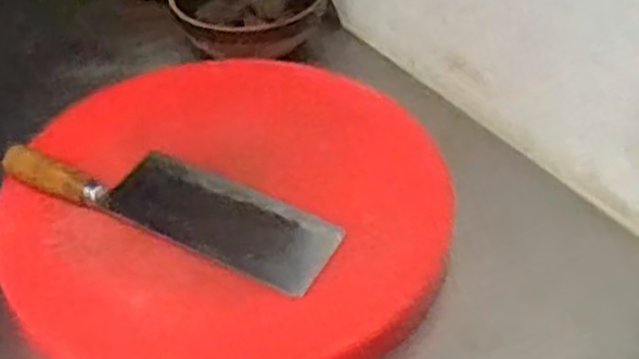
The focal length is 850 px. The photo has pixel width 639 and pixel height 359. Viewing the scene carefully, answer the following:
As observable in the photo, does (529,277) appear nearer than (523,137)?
Yes

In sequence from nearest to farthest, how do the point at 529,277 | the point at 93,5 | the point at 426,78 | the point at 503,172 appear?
the point at 529,277, the point at 503,172, the point at 426,78, the point at 93,5

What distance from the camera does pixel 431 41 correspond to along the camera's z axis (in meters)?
0.93

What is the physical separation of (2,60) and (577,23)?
0.65 metres

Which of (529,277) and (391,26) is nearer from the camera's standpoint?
(529,277)

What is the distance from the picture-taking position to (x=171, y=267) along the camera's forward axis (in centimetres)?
69.1

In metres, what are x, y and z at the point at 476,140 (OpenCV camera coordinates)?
(0.165, -0.041, 0.895)

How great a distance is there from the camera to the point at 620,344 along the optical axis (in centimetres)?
70.0

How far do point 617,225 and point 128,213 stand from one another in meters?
0.45

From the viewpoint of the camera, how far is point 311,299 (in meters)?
0.68

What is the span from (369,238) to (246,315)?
12.7 cm

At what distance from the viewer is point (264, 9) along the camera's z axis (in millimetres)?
1014

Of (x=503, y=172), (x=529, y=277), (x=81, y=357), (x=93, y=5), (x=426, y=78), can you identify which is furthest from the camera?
(x=93, y=5)

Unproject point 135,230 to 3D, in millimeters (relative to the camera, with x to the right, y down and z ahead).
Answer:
(-157, 43, 716)

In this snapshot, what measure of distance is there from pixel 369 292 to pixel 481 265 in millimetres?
114

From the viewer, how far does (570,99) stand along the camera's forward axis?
2.560 feet

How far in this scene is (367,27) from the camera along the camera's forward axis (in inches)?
40.50

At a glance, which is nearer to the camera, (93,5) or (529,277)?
(529,277)

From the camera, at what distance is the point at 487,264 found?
743 mm

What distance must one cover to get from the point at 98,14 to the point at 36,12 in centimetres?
8.1

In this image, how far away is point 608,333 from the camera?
0.70m

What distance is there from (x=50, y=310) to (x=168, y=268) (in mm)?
99

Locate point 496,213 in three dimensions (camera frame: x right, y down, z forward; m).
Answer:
(0.165, 0.032, 0.797)
